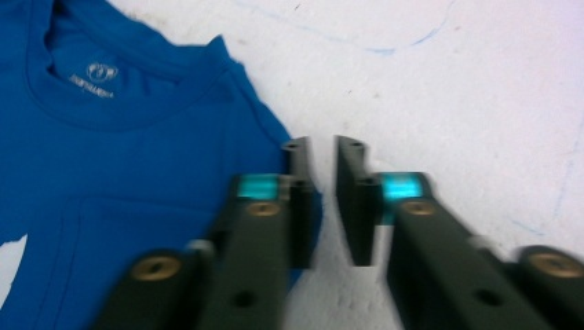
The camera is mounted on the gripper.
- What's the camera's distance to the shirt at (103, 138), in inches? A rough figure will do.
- Maybe 5 inches.
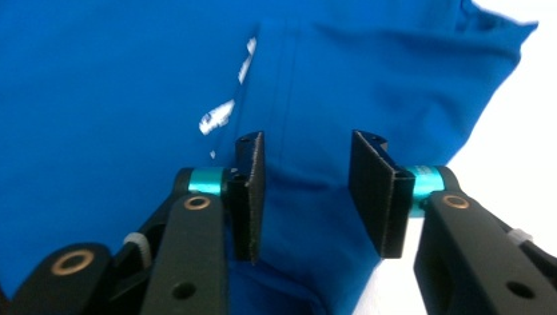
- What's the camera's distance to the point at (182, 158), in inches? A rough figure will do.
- Maybe 6 inches.
